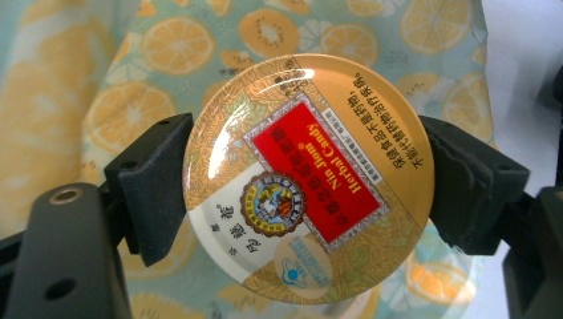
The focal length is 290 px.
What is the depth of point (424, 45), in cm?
22.1
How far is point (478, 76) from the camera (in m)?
0.203
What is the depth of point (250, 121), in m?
0.074
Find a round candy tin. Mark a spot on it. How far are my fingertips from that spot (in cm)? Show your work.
Where the fingertips would meet: pixel (294, 147), depth ≈ 10.8 cm
Round candy tin: pixel (310, 162), depth ≈ 7.3 cm
Forward = object depth − fingertip depth = 7.3 − 10.8 = -3.5 cm
Right of the fingertips ≈ 0.3 cm
Down from the fingertips ≈ 0.5 cm
Total distance = √(forward² + right² + down²) = √((-3.5)² + 0.3² + 0.5²) = 3.5 cm
